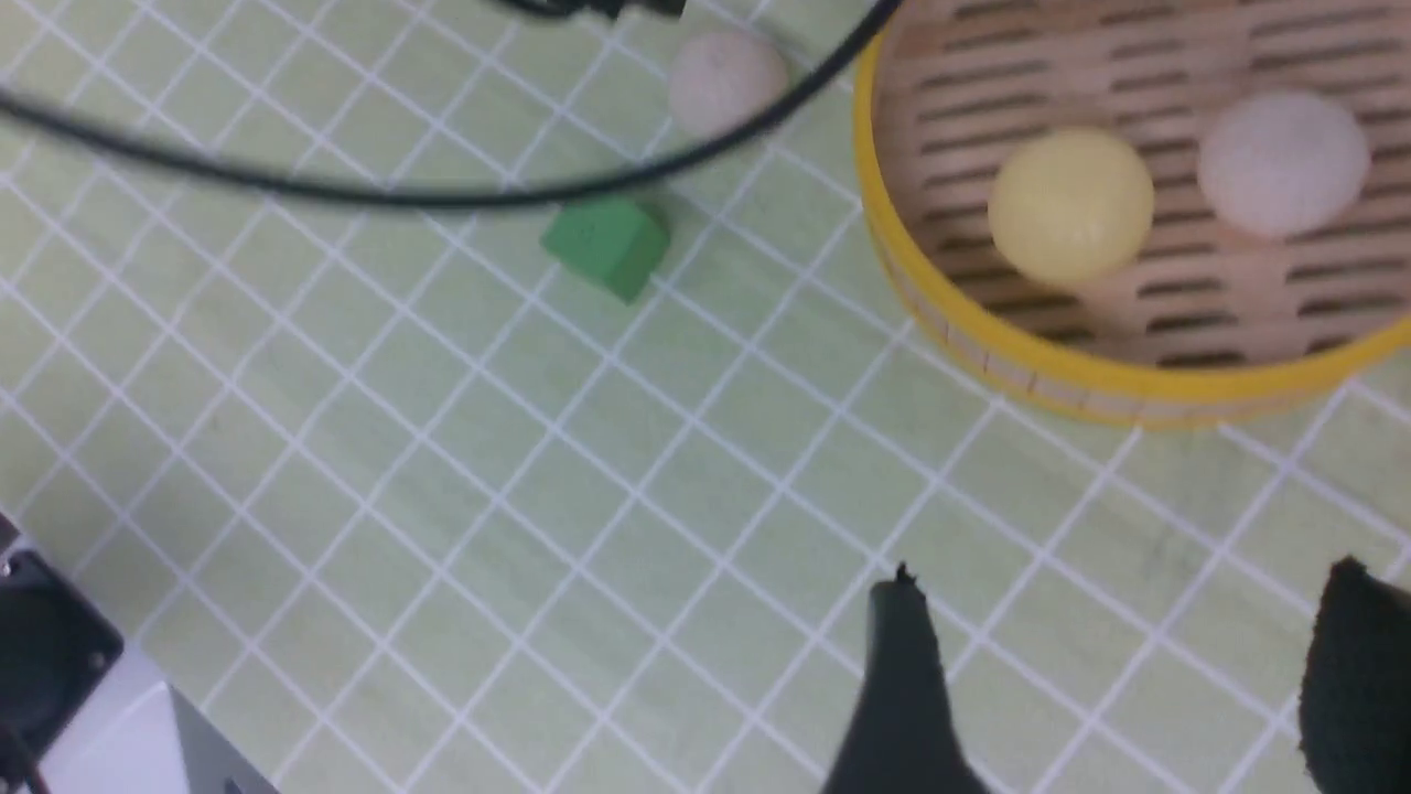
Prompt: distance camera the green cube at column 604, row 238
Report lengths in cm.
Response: 40.7 cm.

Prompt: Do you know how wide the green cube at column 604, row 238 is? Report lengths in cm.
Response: 4.5 cm.

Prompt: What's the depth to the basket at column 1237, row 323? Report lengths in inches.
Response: 13.9 in.

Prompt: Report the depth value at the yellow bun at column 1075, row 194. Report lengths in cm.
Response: 34.2 cm.

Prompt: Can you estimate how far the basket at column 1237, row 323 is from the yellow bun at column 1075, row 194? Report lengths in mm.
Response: 76 mm.

